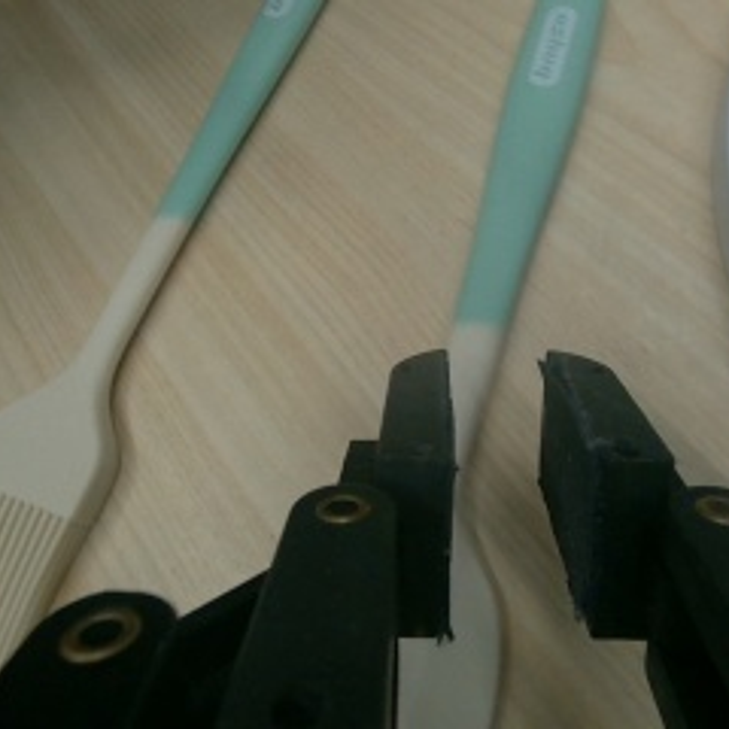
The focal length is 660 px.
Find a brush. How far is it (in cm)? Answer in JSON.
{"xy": [25, 493], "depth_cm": 13.3}
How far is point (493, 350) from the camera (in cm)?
13.3
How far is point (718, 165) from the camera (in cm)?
13.9
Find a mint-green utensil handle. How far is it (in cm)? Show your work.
Position in the image: (560, 47)
Endpoints: (493, 150), (560, 170)
Size in pixels = sqrt((560 - 493)^2 + (170 - 150)^2) = 70 px
Actual size: about 1.6 cm
Depth = focal length * actual size / size in pixels = 660 * 1.6 / 70 = 15.1 cm
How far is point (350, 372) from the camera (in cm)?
13.9
